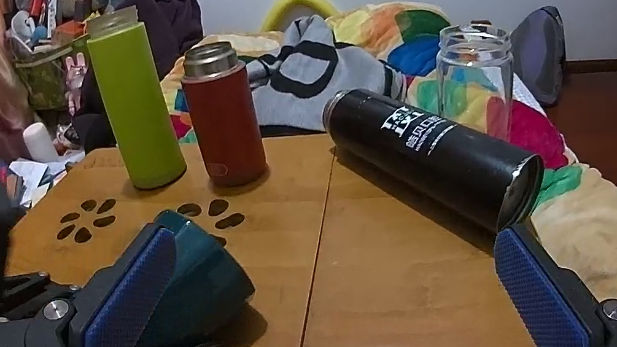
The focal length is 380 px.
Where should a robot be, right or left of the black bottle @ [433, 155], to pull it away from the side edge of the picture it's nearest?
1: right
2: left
2

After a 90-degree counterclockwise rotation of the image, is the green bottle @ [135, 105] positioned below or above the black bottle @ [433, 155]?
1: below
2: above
1

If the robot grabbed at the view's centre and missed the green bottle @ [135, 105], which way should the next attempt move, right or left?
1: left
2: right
1

